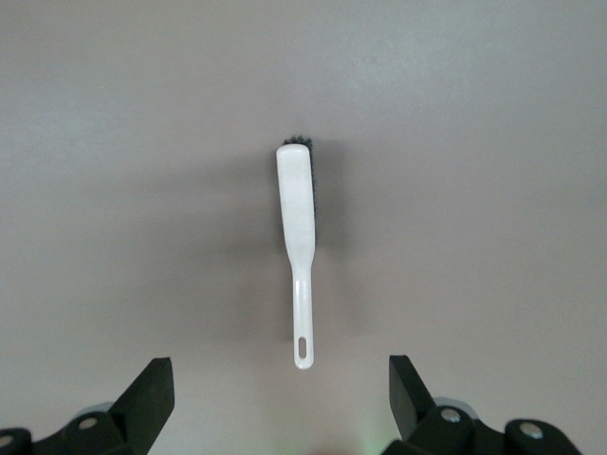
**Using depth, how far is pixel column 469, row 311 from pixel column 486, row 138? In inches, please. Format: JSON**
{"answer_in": 9.4}

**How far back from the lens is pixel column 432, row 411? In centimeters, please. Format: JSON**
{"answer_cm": 11.6}

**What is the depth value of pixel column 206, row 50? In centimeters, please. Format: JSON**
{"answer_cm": 44.0}

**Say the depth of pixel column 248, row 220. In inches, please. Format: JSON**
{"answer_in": 19.9}

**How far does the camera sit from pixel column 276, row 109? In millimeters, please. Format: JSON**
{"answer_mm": 454}

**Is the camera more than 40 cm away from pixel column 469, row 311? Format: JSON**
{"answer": true}

